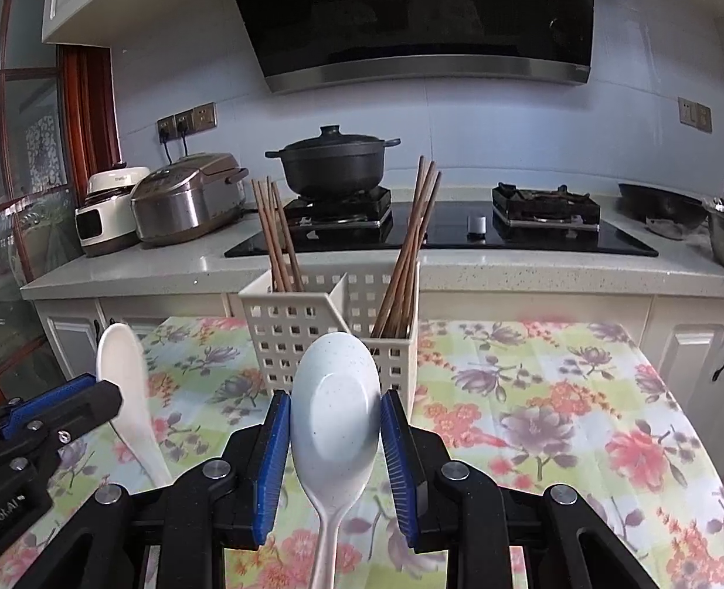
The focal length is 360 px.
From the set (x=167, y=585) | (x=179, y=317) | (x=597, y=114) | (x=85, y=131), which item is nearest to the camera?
(x=167, y=585)

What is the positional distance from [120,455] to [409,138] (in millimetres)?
997

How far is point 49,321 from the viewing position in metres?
0.769

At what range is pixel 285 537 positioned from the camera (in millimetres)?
226

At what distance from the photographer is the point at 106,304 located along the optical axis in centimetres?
67.4

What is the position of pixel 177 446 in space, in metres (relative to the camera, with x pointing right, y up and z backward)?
(-0.191, -0.158, -0.319)

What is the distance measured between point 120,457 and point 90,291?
0.533 metres

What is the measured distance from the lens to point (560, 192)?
0.731 metres

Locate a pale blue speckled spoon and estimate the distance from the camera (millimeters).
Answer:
[335, 414], 111 millimeters

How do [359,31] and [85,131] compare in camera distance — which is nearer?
[359,31]

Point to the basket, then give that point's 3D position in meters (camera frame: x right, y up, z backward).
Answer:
[285, 324], at (-0.064, -0.025, -0.300)

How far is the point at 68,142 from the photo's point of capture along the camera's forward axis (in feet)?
3.148

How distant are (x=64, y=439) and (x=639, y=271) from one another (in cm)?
63.5

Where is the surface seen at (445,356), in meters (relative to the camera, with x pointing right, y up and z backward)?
(0.106, -0.078, -0.448)

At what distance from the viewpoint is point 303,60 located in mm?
810

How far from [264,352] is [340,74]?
0.831 m

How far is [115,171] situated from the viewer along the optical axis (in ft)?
2.777

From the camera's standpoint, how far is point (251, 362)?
0.471 m

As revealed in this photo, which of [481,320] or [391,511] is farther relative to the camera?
[481,320]
